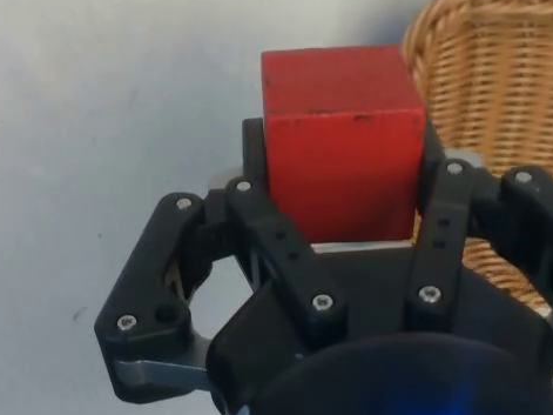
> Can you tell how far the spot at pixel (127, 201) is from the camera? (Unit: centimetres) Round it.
Somewhere near 44 centimetres.
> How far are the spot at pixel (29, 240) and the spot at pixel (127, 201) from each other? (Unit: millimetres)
roughly 71 millimetres
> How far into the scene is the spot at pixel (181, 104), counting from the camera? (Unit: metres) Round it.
The depth is 0.41 metres.
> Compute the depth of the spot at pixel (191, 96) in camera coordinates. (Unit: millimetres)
407 millimetres.
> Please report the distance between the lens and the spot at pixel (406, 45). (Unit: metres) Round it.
That's 0.33 metres.
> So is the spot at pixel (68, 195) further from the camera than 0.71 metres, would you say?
No.
